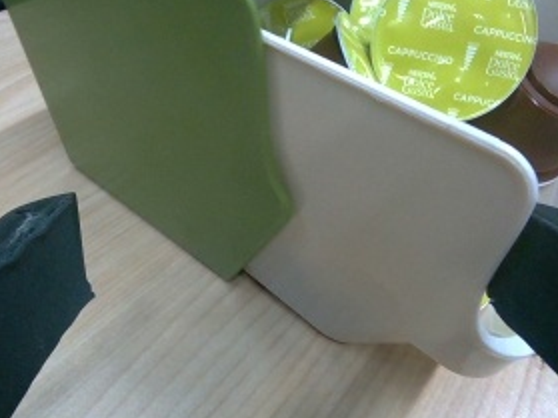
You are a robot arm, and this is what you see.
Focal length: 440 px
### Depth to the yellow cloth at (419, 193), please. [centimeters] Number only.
not visible

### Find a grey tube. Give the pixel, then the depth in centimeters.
not visible

### Locate any lid with one point.
(153, 101)

